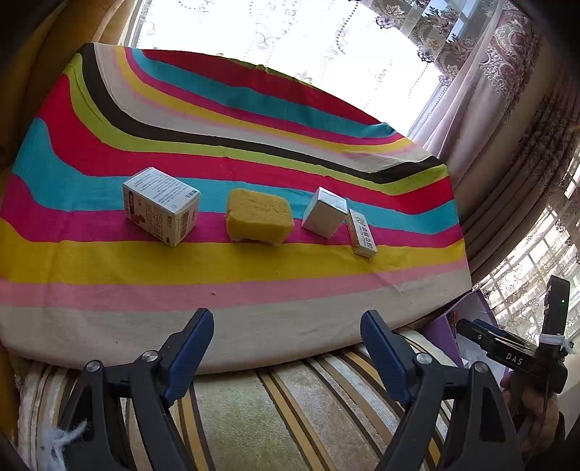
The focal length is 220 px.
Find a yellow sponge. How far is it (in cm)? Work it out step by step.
Position in the image: (259, 219)
Edge pixels: (226, 214), (293, 219)
Size in the image = √((293 - 226)² + (219 - 214)²) = 67 px
Real size ≈ 6.6 cm
Depth = focal length · real size / size in the image = 220 · 6.6 / 67 = 21.7 cm
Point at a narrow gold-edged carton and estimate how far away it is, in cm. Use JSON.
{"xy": [362, 233], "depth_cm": 28.6}
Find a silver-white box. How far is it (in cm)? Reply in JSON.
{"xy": [324, 212], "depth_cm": 25.0}
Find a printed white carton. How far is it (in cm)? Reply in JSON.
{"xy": [161, 206], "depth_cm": 15.2}
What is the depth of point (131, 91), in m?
0.255
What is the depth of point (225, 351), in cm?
14.4
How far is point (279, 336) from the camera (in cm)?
16.9
